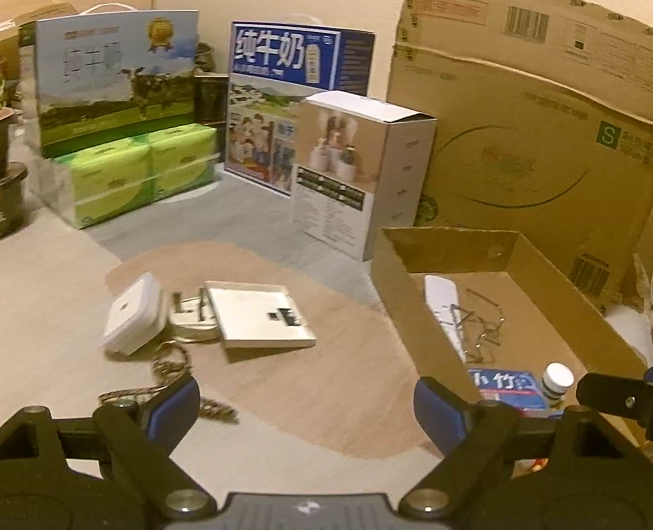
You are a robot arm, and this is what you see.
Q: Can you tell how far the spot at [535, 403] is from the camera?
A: Roughly 29.4 cm.
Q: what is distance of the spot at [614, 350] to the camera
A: The depth is 34.6 cm.
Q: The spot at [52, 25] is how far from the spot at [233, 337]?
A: I'd say 46.4 cm.
